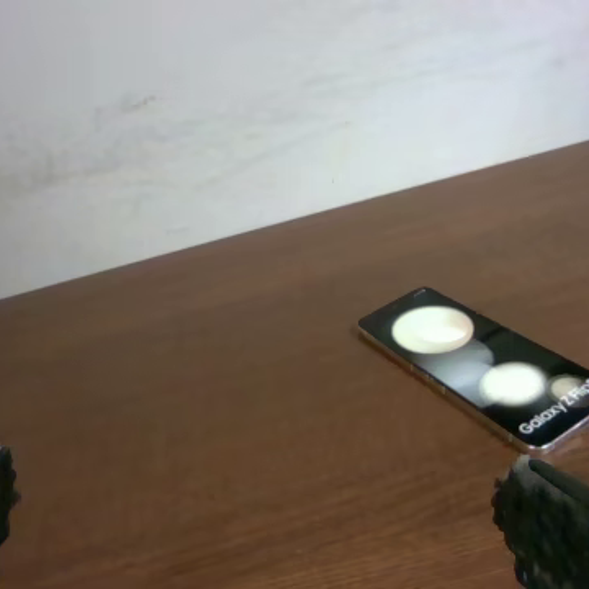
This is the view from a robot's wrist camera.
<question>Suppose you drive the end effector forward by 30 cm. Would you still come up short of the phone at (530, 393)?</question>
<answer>no</answer>
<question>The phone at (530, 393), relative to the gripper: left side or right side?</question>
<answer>right</answer>
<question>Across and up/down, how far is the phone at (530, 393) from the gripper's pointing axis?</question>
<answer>15.5 cm right, then 11.7 cm down</answer>
